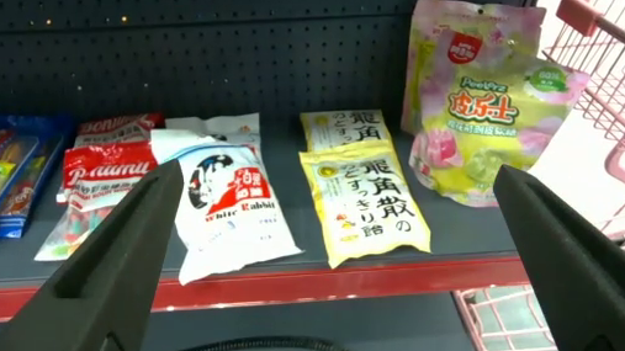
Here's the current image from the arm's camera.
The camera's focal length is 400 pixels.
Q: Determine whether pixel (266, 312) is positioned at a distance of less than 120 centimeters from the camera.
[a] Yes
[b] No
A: a
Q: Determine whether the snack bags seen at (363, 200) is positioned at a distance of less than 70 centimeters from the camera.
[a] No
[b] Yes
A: b
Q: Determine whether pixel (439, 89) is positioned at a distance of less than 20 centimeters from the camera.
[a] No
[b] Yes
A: a
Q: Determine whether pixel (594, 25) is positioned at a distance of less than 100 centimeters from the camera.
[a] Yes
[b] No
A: a
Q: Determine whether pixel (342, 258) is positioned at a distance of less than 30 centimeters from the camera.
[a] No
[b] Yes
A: a
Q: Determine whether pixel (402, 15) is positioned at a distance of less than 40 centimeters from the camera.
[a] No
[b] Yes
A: a
